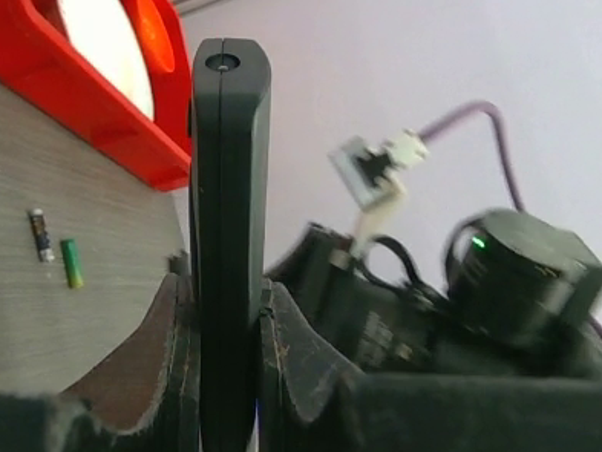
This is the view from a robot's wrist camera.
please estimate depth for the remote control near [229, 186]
10 cm

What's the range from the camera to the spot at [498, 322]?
32 cm

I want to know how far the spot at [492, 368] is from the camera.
33 cm

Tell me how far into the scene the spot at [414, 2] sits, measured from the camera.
89 cm

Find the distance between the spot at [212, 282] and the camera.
10 cm

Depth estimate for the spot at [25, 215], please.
45 cm

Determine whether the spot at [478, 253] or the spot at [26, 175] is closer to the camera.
The spot at [478, 253]

